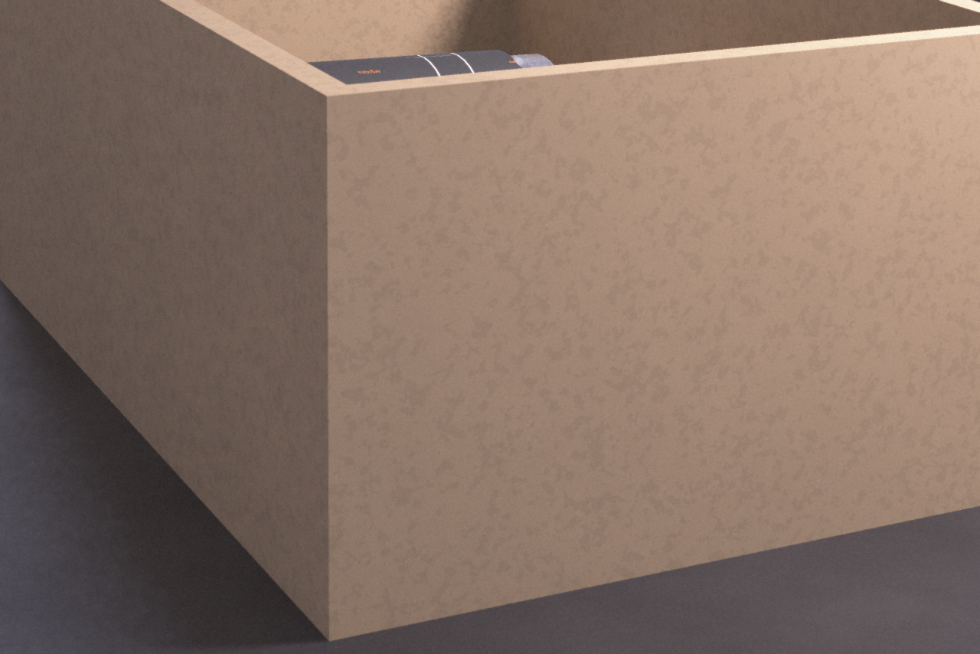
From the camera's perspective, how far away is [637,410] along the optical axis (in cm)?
71.0

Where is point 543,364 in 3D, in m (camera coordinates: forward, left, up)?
(0.688, -0.016, -0.011)

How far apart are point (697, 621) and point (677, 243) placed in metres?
0.118

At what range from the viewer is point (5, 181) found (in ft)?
3.183

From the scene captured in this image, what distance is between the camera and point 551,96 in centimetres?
66.0

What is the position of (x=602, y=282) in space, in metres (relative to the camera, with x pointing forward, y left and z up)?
(0.689, -0.034, 0.014)

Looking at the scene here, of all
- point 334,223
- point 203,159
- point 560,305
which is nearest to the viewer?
point 334,223

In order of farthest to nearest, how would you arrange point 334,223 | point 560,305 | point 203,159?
point 203,159, point 560,305, point 334,223

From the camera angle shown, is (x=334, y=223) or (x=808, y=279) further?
(x=808, y=279)

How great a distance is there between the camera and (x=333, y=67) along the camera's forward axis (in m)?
0.878

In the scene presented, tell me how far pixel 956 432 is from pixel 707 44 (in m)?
0.219

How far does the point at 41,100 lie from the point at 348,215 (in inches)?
11.76

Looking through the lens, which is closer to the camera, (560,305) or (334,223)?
(334,223)

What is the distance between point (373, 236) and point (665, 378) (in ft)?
0.385

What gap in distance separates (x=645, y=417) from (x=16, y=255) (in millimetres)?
367

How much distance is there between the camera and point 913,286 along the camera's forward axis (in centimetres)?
74.5

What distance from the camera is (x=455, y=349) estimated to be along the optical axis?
672 mm

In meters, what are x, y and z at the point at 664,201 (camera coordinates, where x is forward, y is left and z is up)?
(0.690, -0.053, 0.038)

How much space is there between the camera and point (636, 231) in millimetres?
689

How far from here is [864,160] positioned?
72.0 centimetres

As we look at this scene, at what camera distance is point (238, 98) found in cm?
69.3

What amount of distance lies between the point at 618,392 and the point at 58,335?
0.311 meters

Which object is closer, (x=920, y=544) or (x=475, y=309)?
(x=475, y=309)
